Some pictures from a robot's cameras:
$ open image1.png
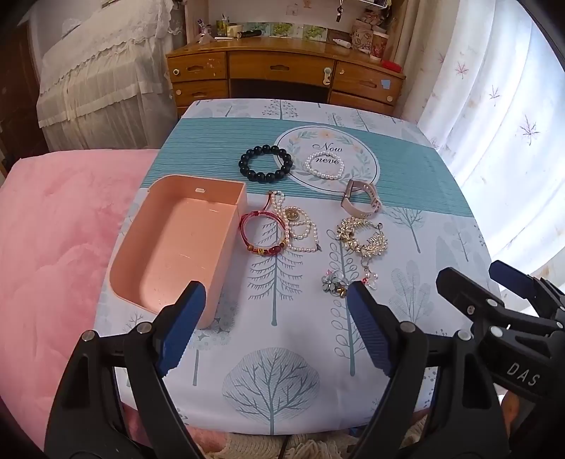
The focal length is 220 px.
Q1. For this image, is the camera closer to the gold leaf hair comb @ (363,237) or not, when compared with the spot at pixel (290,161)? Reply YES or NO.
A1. YES

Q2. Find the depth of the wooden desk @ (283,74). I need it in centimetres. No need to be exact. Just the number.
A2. 87

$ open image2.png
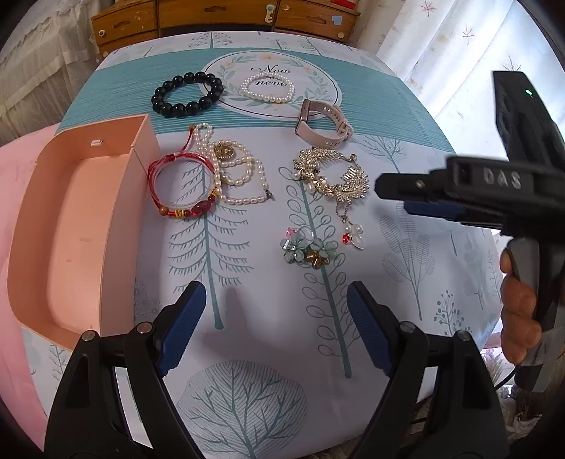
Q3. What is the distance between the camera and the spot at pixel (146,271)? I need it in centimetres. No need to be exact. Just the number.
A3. 14

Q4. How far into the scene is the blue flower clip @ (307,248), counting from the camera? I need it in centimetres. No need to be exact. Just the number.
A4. 17

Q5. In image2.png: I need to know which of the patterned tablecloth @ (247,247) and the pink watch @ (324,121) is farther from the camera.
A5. pink watch

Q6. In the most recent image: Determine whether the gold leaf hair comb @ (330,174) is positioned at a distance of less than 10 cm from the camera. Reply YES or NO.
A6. NO

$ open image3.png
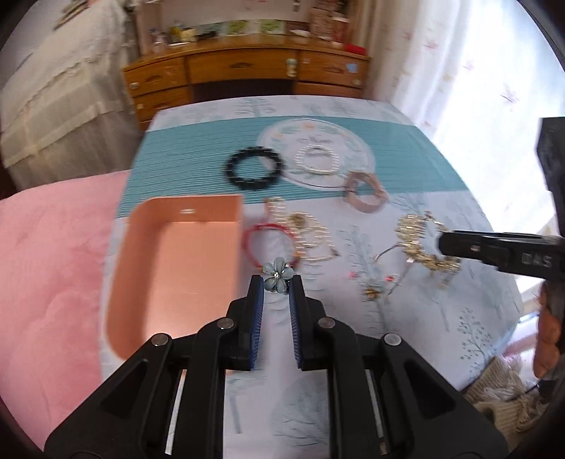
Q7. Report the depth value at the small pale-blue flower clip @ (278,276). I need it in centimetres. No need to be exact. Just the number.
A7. 14

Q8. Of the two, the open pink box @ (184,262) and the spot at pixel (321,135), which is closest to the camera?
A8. open pink box @ (184,262)

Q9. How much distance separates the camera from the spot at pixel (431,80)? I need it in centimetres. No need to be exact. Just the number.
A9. 47

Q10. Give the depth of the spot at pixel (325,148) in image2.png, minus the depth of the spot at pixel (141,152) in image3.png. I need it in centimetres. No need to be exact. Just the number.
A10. -13

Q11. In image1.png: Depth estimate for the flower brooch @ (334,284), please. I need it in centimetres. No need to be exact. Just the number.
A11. 25

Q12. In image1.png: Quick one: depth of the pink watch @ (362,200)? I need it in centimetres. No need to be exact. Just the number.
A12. 34

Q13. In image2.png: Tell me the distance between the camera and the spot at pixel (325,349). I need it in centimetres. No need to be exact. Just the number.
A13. 14

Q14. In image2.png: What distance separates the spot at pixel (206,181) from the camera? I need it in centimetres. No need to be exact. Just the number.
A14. 18

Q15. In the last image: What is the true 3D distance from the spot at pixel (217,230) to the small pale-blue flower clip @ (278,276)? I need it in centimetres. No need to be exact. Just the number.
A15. 14

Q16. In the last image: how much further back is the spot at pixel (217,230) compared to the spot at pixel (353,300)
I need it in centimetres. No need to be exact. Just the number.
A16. 4

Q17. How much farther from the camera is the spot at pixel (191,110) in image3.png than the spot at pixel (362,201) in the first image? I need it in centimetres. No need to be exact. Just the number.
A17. 11

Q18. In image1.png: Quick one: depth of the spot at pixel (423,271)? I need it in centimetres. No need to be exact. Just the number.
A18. 26

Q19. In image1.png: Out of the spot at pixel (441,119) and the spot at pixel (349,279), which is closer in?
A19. spot at pixel (349,279)

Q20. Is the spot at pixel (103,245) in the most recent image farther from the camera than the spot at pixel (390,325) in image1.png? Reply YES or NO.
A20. YES

